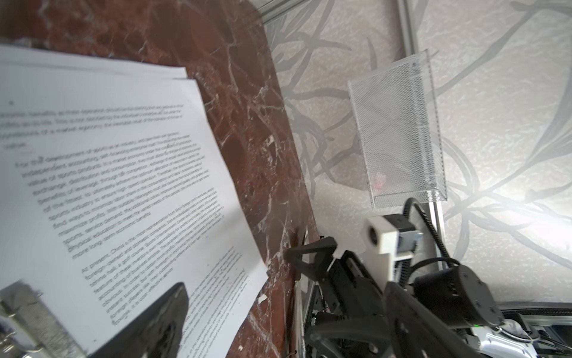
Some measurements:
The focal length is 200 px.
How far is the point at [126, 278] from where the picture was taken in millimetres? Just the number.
160

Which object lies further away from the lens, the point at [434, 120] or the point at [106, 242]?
point at [434, 120]

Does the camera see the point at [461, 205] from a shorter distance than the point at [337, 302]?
No

